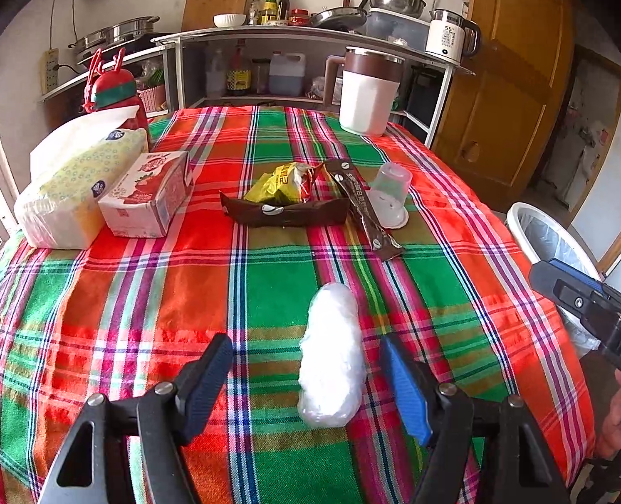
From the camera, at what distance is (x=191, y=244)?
0.160 m

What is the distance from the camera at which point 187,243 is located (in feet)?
0.527

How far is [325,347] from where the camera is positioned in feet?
0.323

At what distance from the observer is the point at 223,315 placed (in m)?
0.129

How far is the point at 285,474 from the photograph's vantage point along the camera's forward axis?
7.5 centimetres

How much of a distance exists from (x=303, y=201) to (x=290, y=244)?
0.034 metres

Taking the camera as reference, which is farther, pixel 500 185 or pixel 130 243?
pixel 500 185

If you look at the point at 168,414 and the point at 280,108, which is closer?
the point at 168,414

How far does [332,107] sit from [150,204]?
1167mm

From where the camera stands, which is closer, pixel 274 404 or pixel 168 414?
pixel 168 414

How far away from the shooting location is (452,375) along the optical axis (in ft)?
0.374

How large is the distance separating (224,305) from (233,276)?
0.067ft

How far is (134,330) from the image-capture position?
0.369 ft

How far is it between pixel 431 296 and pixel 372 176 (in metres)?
0.147

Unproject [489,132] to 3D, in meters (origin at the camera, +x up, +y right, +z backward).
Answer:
(0.634, 0.920, -0.978)

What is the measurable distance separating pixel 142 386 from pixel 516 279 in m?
0.289

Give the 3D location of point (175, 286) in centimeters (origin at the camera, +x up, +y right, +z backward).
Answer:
(-1.9, -8.1, -13.7)

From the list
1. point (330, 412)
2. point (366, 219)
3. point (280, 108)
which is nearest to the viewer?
point (330, 412)

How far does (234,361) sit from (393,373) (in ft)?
0.242

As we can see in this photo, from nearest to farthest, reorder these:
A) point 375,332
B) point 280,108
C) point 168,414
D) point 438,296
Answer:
point 168,414 → point 375,332 → point 438,296 → point 280,108

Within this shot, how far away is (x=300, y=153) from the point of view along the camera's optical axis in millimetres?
274

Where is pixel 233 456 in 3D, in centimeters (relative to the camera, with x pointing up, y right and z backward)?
(-8.4, -3.2, -7.8)

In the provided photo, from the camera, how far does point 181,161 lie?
0.563ft
